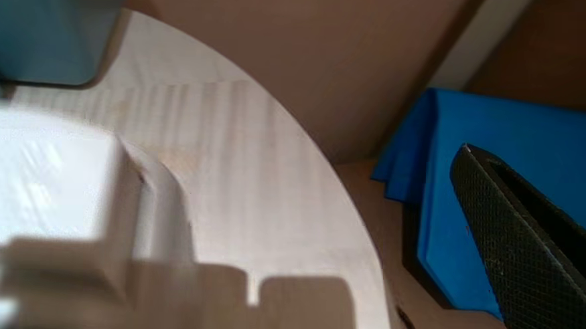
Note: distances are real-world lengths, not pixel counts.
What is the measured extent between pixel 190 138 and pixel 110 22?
0.110 meters

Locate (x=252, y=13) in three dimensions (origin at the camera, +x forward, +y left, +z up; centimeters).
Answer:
(45.0, 4.3, 15.8)

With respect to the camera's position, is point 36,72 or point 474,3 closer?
point 36,72

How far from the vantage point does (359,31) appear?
0.501 m

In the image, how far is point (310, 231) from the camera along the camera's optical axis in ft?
0.793

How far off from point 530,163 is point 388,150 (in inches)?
6.62

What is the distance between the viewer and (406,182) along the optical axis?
582 millimetres

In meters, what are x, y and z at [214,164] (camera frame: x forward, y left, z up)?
(0.262, 0.049, 0.000)

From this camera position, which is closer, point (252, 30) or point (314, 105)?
point (252, 30)

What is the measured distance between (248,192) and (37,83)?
166 millimetres

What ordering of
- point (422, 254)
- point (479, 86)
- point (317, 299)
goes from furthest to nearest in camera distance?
point (479, 86) → point (422, 254) → point (317, 299)

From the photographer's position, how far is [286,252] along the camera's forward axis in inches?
9.16

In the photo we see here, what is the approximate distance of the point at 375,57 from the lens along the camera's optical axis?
1.781ft

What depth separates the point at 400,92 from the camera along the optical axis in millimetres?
612

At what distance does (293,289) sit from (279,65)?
35.3cm

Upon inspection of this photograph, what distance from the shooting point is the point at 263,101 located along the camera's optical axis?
0.966 feet

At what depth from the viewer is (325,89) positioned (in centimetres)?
57.9

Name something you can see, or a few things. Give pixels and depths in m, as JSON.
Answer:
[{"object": "blue cloth", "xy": [528, 160], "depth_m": 0.497}]
